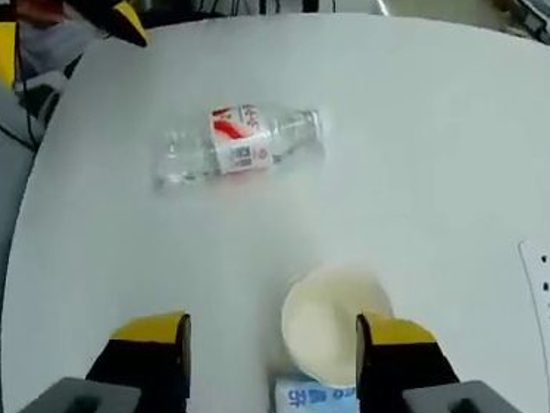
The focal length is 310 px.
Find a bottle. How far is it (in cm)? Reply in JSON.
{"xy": [238, 138], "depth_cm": 27.1}
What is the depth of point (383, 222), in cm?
27.7
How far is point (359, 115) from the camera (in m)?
0.352
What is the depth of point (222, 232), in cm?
27.7
